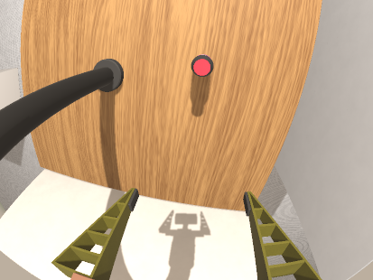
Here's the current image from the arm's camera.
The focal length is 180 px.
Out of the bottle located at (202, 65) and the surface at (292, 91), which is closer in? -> The bottle located at (202, 65)
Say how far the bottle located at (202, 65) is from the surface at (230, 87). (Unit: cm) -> 15 cm
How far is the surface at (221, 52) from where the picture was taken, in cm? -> 40 cm
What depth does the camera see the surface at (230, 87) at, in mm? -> 437 mm
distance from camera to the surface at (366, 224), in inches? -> 11 in
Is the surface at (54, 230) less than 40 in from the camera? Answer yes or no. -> Yes
